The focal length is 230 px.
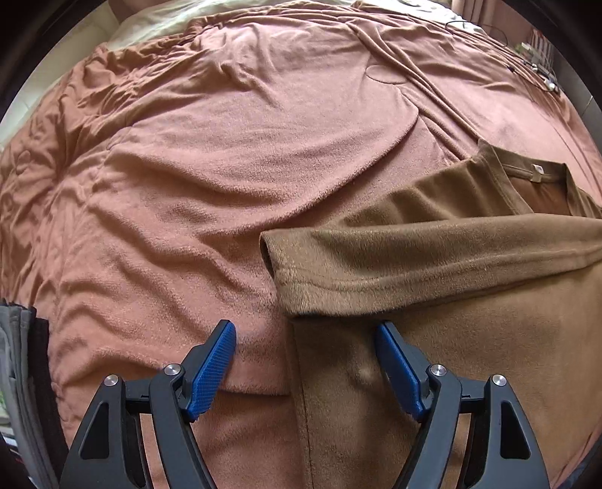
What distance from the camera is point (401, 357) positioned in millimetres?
79

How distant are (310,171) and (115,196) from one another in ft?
0.637

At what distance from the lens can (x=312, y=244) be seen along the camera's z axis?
97mm

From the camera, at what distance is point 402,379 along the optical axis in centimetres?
7.3

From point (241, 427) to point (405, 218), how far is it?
0.486ft

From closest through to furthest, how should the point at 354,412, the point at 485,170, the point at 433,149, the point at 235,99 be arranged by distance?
the point at 354,412 → the point at 485,170 → the point at 433,149 → the point at 235,99

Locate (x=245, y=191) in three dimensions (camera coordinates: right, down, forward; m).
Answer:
(-0.038, -0.046, 0.145)

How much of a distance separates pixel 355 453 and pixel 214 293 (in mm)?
116

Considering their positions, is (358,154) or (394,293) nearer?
(394,293)

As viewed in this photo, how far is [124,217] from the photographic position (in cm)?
15.1

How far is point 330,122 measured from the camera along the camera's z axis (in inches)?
6.70

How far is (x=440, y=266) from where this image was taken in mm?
91

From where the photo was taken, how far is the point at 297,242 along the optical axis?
0.096m

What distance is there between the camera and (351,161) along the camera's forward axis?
5.89 inches

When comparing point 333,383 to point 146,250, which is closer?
point 333,383

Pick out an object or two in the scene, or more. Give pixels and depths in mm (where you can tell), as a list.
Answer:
- wrinkled pinkish-brown terry blanket (226, 169): 154 mm
- small white label (538, 169)
- soft brown fleece T-shirt (470, 271): 89 mm
- folded band (278, 271)

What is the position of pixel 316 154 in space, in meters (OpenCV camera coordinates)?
(0.011, -0.078, 0.156)

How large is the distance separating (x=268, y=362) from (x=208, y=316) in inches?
1.66
